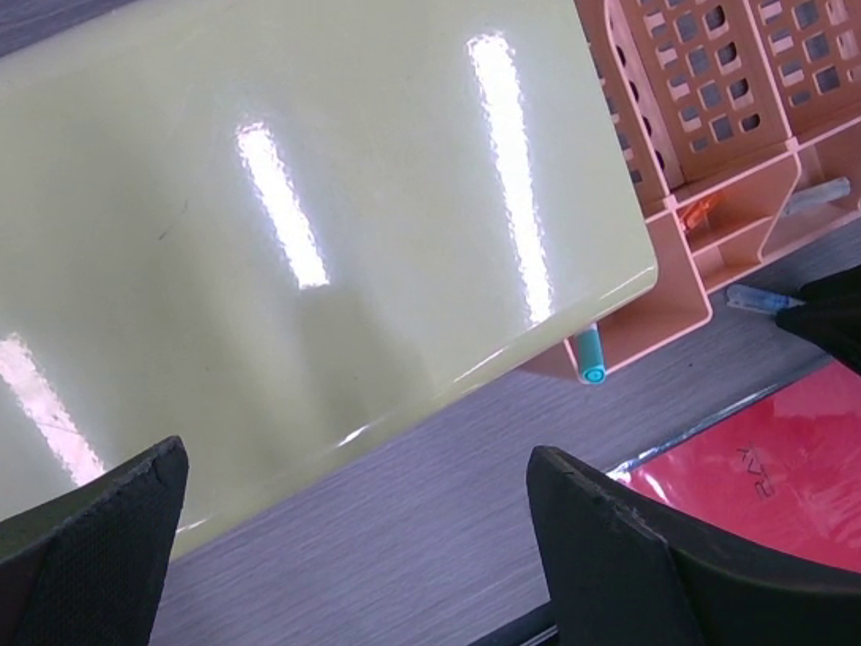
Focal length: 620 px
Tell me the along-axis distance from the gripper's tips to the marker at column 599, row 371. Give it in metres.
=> 0.119 m
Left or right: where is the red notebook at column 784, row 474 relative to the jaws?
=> right
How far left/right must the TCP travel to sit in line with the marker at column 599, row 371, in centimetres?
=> right: 11.7 cm
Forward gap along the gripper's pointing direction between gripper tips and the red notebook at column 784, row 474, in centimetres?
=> 13.7 cm
